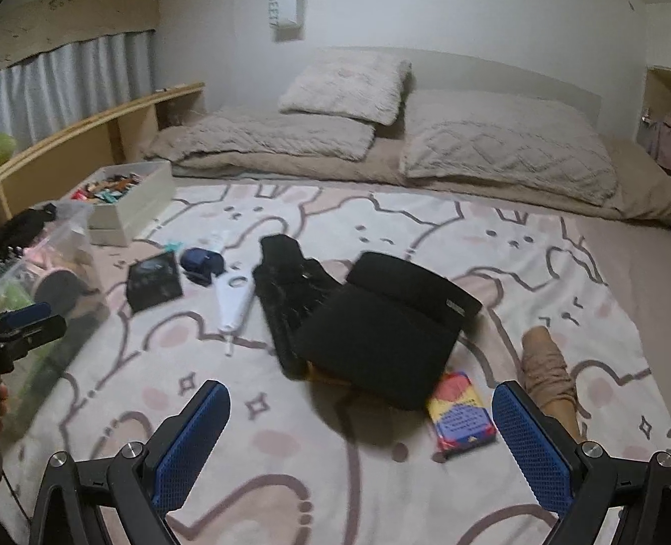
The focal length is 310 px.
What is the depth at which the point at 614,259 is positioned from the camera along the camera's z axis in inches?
18.39

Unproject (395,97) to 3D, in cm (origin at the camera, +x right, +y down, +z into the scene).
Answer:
(17.7, -56.3, 86.7)

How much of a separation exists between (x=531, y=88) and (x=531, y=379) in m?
1.150

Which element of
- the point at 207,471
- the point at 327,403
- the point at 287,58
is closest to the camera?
the point at 207,471

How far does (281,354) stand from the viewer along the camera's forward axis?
0.346 metres

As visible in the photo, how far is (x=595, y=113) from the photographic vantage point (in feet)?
2.622

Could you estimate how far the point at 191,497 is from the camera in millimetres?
215

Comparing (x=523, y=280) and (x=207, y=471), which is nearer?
(x=207, y=471)

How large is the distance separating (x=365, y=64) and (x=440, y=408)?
102.1cm

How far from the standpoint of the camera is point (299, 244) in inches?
21.50

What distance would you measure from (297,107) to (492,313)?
858mm

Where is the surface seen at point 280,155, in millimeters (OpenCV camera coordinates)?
(-165, -342, 856)

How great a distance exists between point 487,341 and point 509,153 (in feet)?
1.972

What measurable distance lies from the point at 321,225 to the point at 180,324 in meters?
0.335

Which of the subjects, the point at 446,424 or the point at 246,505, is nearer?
the point at 246,505

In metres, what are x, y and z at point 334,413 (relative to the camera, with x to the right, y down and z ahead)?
(-0.003, 0.146, 0.299)

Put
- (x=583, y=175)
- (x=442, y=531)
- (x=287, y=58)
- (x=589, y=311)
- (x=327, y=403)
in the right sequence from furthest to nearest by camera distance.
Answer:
(x=287, y=58), (x=583, y=175), (x=589, y=311), (x=327, y=403), (x=442, y=531)

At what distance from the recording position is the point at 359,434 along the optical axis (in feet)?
0.909

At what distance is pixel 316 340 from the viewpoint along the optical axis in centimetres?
28.1

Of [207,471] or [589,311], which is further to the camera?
[589,311]

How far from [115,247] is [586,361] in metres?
0.962

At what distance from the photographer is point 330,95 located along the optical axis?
87.5 centimetres

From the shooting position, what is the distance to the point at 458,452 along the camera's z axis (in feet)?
0.807
